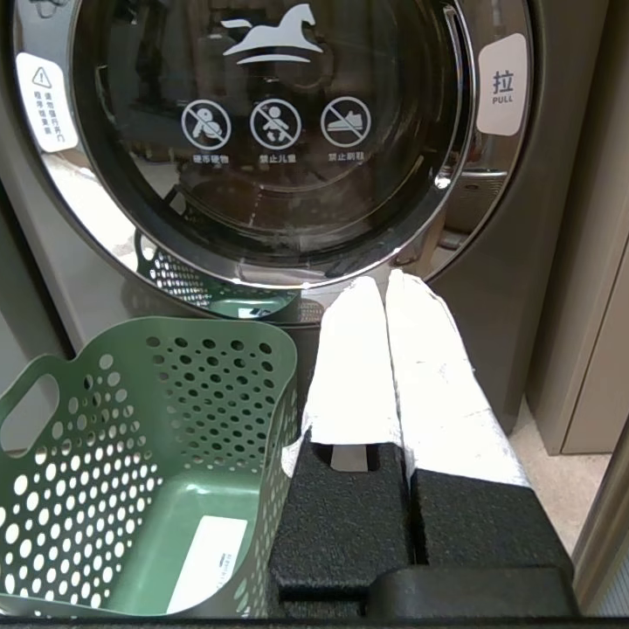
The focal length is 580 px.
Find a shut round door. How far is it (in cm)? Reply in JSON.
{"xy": [273, 130], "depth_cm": 60.7}
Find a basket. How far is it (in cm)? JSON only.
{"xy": [126, 471], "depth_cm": 80.5}
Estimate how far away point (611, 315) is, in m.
0.742
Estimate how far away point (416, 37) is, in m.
0.555
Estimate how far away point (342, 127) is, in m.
0.605
